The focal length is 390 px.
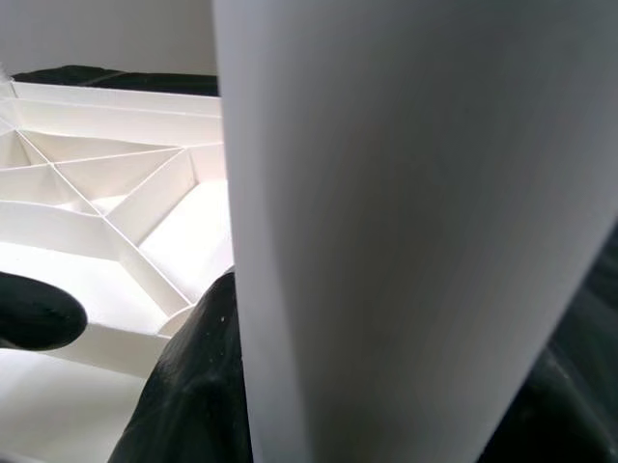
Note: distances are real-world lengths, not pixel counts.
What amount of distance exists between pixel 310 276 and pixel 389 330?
14 millimetres

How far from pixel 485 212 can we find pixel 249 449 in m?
0.051

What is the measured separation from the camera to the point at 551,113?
0.045 m

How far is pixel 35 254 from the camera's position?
9.84 inches

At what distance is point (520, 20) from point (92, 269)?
0.256 metres

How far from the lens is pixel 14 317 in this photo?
0.102m

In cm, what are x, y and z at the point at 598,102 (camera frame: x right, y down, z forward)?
(3.3, -1.4, 4.5)

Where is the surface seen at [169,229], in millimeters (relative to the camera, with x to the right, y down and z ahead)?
(-98, 2, 275)

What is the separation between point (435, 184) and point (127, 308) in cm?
20.7

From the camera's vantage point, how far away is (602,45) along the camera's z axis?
4.2cm

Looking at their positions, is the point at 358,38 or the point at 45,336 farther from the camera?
the point at 45,336

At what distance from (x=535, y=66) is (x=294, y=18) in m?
0.028

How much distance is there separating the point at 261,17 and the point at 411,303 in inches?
1.64

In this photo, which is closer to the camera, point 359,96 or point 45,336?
point 359,96

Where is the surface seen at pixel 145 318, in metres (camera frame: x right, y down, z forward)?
(-0.086, 0.049, 0.206)

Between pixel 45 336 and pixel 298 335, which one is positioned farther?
pixel 45 336

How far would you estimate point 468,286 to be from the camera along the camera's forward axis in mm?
53

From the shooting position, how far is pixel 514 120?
4.6 cm

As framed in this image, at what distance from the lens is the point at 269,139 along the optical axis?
5.0 centimetres

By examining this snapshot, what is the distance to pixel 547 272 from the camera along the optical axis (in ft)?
0.178

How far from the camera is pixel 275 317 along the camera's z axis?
0.059 metres
